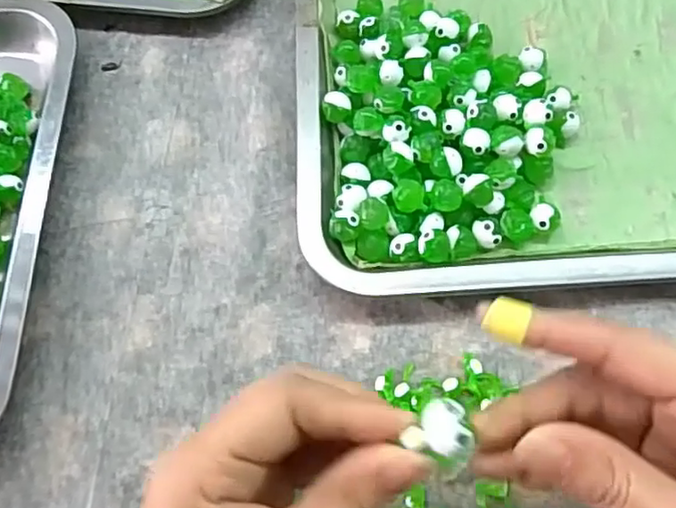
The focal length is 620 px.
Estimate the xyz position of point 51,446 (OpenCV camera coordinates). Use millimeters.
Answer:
(-128, 83, 295)

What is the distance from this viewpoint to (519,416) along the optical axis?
212 mm

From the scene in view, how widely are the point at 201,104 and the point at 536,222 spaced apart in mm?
194

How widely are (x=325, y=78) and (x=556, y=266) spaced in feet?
0.50

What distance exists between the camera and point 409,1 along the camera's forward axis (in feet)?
1.13

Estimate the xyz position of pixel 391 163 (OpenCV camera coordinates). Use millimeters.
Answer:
(26, -46, 300)

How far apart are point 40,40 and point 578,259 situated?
319mm

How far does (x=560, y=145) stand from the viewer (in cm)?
32.1

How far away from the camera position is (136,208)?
330mm

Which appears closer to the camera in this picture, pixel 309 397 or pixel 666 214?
pixel 309 397

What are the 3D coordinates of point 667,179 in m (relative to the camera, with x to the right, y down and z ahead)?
(0.168, -0.040, 0.310)

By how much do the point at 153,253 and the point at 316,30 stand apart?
148 mm

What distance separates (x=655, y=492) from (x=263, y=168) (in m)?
0.23

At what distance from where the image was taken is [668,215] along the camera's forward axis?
0.30 meters

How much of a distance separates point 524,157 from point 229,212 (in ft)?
0.50

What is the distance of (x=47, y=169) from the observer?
319 mm

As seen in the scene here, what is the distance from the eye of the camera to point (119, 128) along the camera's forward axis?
345mm

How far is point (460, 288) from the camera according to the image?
28.7 centimetres

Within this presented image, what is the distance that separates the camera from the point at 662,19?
0.34 meters
